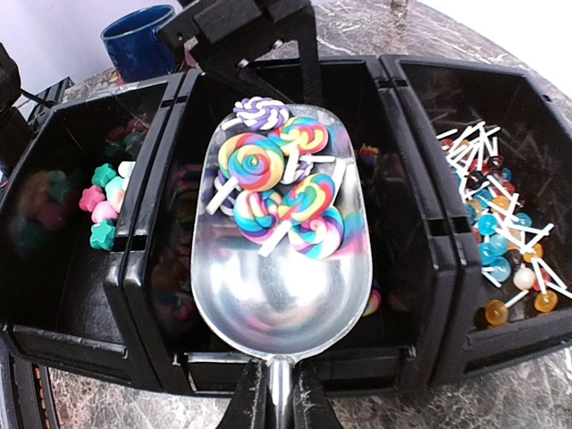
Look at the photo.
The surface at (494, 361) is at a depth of 0.111 m.
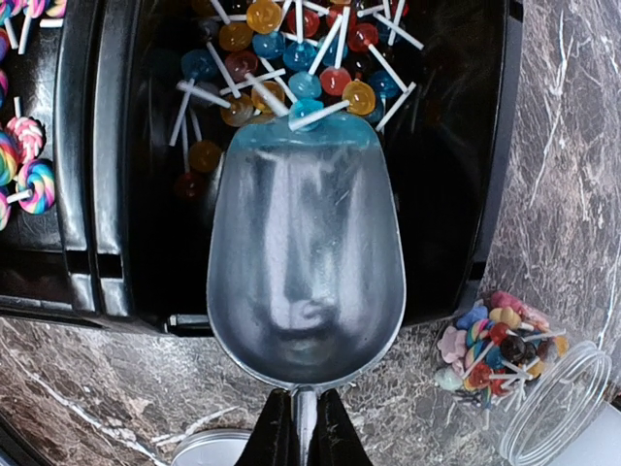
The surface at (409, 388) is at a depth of 0.216 m.
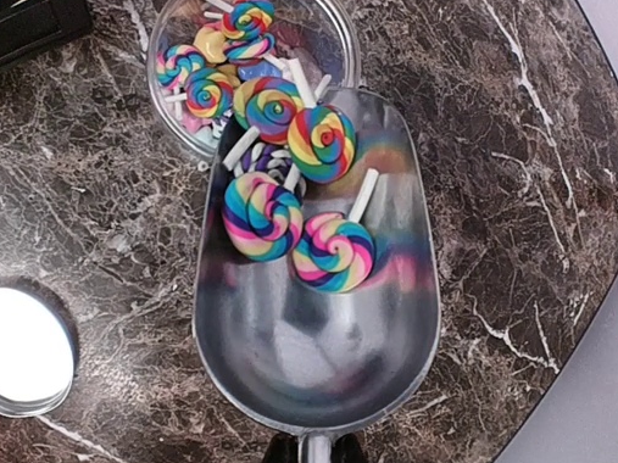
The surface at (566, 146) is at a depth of 0.348 m.
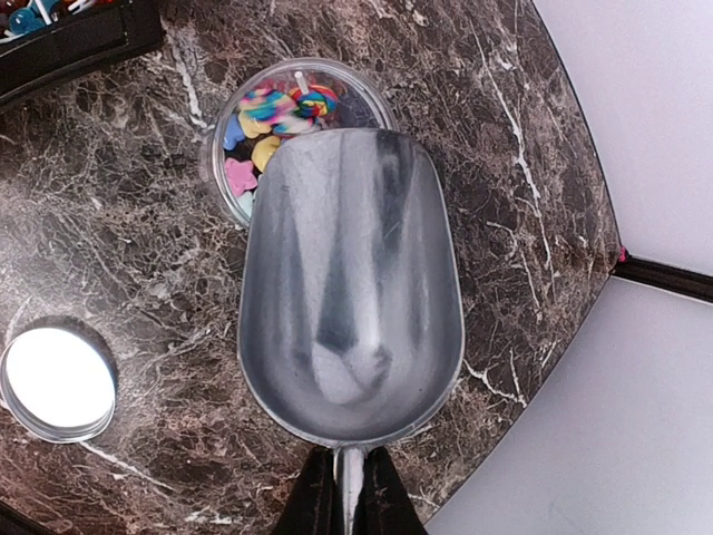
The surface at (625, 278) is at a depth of 0.541 m.
